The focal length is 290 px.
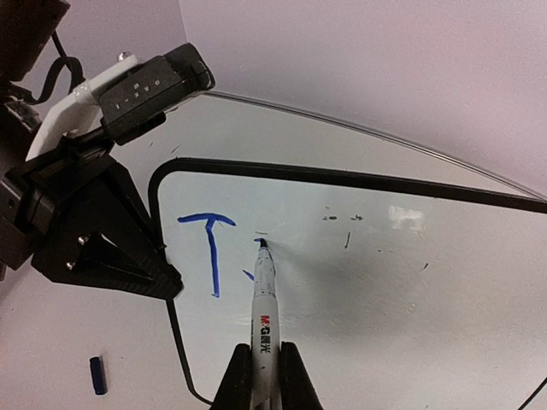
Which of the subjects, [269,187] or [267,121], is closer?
[269,187]

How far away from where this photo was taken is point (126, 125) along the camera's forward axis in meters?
0.115

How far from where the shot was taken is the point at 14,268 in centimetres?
10.1

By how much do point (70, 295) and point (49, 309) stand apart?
0.039 metres

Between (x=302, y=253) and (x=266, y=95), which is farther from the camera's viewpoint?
(x=266, y=95)

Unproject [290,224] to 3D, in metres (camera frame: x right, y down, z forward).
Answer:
(0.010, 0.008, 0.134)

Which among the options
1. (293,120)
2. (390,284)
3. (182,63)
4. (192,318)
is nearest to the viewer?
(182,63)

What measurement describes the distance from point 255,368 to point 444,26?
0.503 metres

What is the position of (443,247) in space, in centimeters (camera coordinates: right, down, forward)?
(8.3, 1.9, 12.2)

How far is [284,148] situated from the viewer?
490 mm

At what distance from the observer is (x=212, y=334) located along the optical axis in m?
0.175

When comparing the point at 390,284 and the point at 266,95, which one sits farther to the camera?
the point at 266,95

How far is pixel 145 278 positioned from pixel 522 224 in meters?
0.207

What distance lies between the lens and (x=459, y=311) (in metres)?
0.134

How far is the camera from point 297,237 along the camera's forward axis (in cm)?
13.6

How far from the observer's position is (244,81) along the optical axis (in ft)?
2.098

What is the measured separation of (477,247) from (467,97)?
414 mm

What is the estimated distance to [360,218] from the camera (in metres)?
0.126

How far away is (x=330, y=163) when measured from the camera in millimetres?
457

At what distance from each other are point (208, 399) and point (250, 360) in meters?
0.182

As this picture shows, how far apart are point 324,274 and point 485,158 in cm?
49.1

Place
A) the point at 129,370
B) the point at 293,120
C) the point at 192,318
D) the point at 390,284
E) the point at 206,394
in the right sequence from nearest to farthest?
the point at 390,284, the point at 192,318, the point at 206,394, the point at 129,370, the point at 293,120

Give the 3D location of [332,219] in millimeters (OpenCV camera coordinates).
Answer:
(29, 6, 129)
